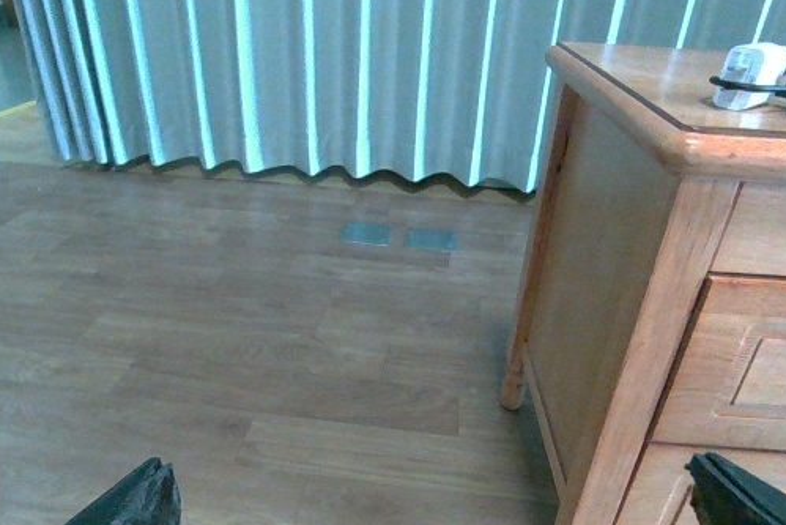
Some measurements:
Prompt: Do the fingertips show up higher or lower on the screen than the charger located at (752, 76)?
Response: Lower.

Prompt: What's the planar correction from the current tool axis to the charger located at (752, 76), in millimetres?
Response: 246 millimetres right, 22 millimetres up.

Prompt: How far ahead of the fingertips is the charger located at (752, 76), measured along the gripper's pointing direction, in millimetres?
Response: Roughly 369 millimetres.

